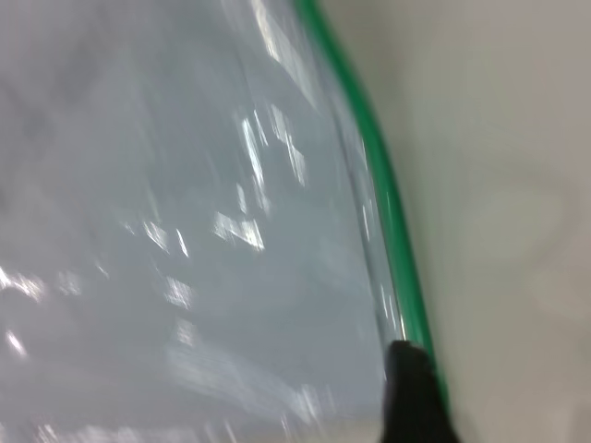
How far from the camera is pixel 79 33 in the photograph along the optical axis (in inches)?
13.37

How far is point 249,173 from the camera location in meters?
0.280

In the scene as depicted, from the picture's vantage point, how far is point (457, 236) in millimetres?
245

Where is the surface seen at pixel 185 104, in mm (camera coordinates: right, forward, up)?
(-57, 303, 65)

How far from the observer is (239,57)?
30.3cm

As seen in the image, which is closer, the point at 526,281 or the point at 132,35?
the point at 526,281

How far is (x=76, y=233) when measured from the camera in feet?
0.968

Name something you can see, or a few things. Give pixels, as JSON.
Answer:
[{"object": "strip", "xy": [383, 203]}]

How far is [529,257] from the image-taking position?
0.235 m

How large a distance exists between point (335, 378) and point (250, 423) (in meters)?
0.041

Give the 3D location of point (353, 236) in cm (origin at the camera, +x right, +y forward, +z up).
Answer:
(2.9, 25.6, -0.5)

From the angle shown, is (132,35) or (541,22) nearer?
(541,22)

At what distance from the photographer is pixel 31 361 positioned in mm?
278

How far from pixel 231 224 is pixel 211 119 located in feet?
0.200

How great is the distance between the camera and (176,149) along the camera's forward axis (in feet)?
0.968

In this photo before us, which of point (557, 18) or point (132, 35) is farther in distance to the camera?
point (132, 35)

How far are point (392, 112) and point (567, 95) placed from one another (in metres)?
0.076

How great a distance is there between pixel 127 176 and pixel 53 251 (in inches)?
2.16
